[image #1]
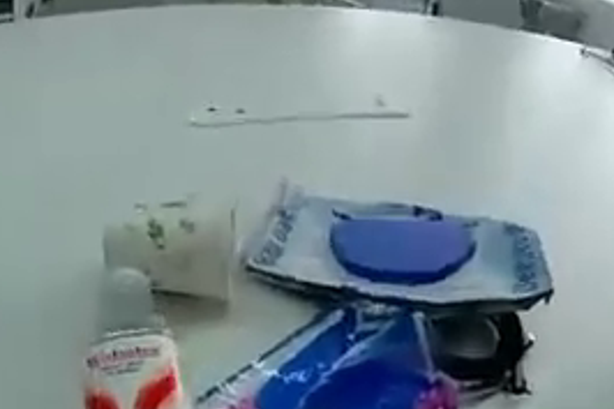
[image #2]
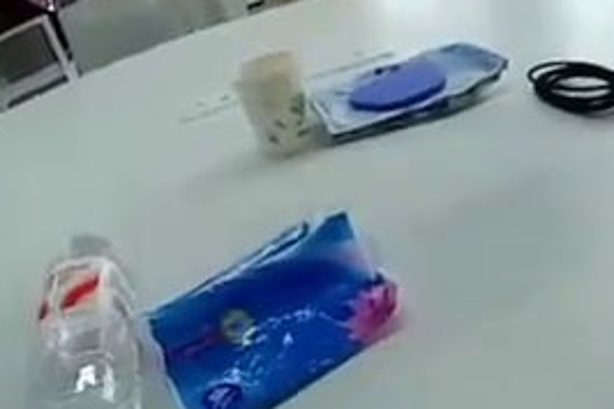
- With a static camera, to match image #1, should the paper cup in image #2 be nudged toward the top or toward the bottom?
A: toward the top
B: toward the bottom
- B
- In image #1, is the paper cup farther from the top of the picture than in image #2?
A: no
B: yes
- B
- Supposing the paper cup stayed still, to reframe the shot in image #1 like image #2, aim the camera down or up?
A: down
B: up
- A
